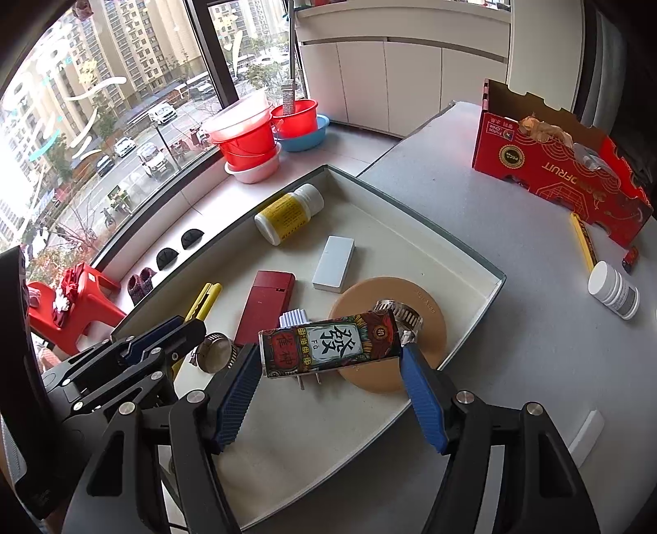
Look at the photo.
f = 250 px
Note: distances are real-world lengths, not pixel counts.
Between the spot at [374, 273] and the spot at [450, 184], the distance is 163 millimetres.
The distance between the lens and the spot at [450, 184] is 264 millimetres.
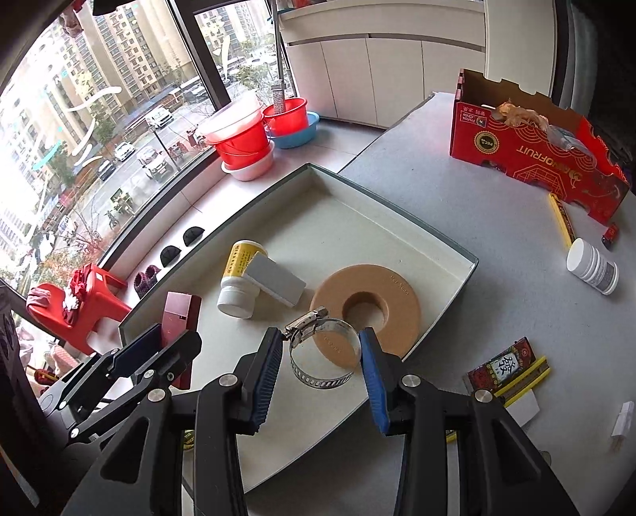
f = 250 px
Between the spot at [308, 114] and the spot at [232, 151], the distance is 588 millimetres.
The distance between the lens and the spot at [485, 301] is 178 millimetres.
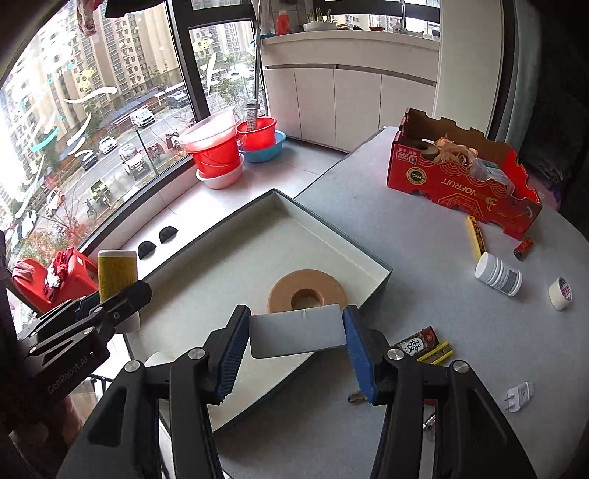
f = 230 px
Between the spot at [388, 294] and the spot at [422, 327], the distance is 57 millimetres.
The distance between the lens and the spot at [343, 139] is 1292 millimetres.
